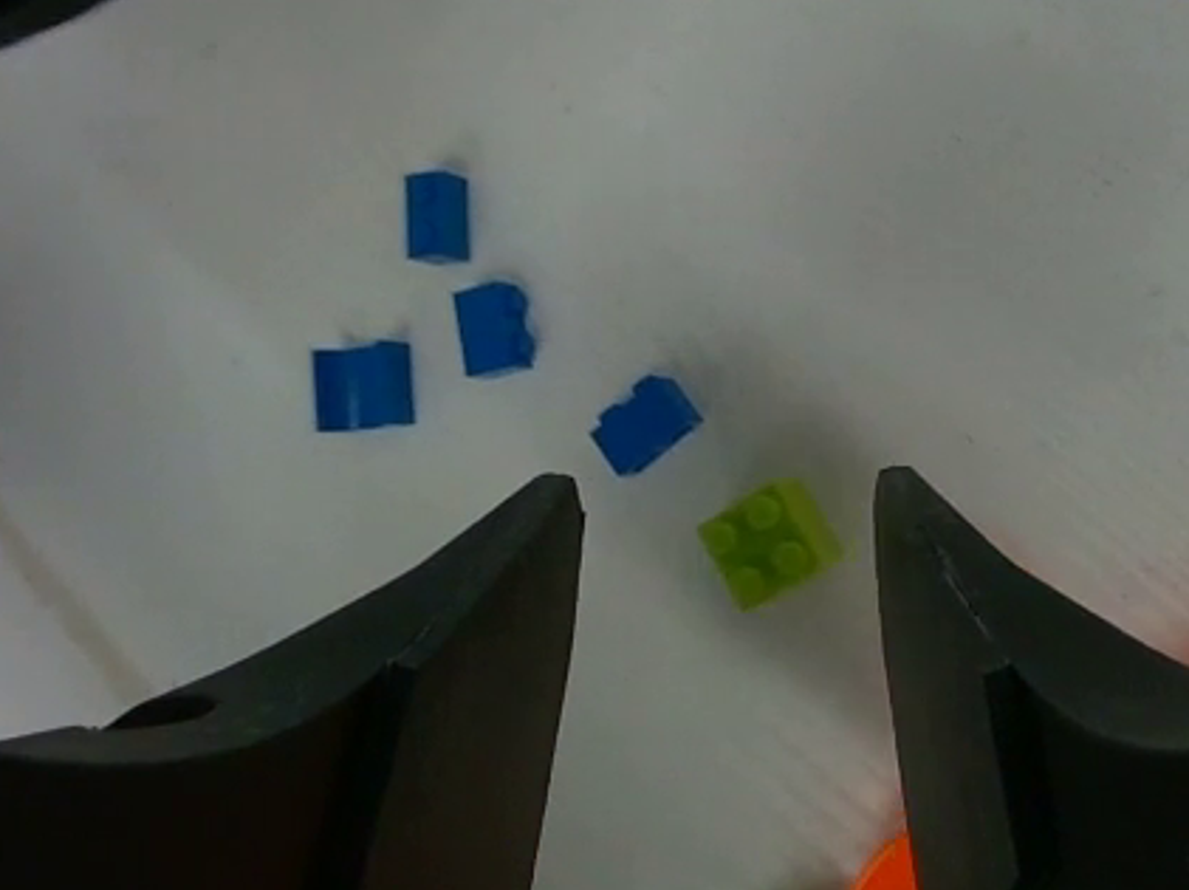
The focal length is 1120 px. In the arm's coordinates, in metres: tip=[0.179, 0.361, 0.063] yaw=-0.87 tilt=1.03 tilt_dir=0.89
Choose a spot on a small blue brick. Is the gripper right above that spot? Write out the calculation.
Small blue brick: pixel (656, 413)
Where the gripper would land: (789, 493)
Offset right in the picture ≈ -0.025 m
Offset up in the picture ≈ 0.013 m
Picture right, in the arm's axes = (cos(yaw), sin(yaw)) = (cos(-0.87), sin(-0.87)) = (0.645, -0.764)
Picture up, in the arm's axes = (-sin(yaw), cos(yaw)) = (0.764, 0.645)
Move = offset right × picture right + offset up × picture up = -0.025 × (0.645, -0.764) + 0.013 × (0.764, 0.645) = (-0.006, 0.027) m
Target = tip + move = (0.179, 0.361) + (-0.006, 0.027) = (0.173, 0.388) m
Distance to move = √((-0.006)² + 0.027²) = 0.028 m
Lined up (within 0.02 m)? 0.028 ≥ 0.02, so no
